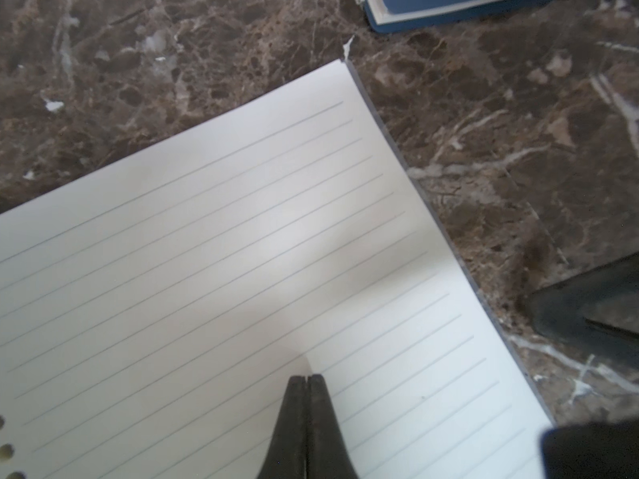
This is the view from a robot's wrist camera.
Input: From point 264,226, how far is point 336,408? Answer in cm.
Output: 7.2 centimetres
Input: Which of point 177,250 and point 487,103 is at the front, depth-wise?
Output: point 177,250
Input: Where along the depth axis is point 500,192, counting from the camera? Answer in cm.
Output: 12.8 centimetres
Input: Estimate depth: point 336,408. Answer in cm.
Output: 10.3 centimetres
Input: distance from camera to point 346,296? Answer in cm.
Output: 11.1 centimetres
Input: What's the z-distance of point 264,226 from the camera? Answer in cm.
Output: 11.2 centimetres
